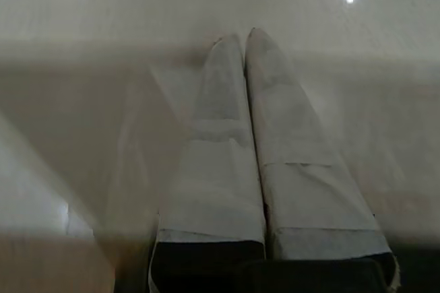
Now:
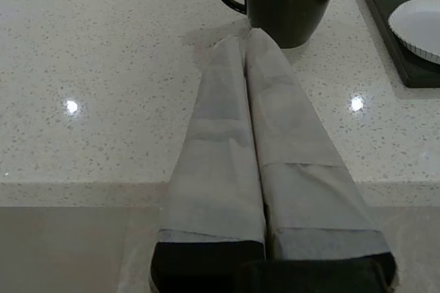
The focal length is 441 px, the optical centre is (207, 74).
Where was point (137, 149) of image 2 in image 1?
[145, 18]
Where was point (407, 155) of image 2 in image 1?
[372, 35]
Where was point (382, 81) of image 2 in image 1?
out of view
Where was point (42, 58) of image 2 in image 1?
out of view
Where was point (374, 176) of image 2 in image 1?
[341, 51]
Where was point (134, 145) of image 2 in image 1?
[142, 15]
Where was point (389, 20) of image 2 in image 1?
out of view
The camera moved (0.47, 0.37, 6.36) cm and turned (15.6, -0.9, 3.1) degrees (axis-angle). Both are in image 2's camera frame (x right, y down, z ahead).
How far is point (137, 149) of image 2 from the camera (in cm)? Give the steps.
Same point in image 1: (145, 18)
Lens distortion: small
With the camera's turn undone = (145, 18) rotated by (-15.6, 0.9, -3.1) degrees = (152, 142)
Parallax in x = 152 - 137 = 15 px
Pixels from centre = 152 - 207 = -55 px
Depth = (focal length * move right - pixels from centre * move ahead) / parallax = (441 * 0.47 - (-55) * 6.36) / 15 = (207.27 - (-349.8)) / 15 = 557.07 / 15 = 37.1 cm
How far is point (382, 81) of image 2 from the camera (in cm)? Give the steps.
Same point in image 1: out of view, so can't triangulate
Depth ~ 42.1 cm
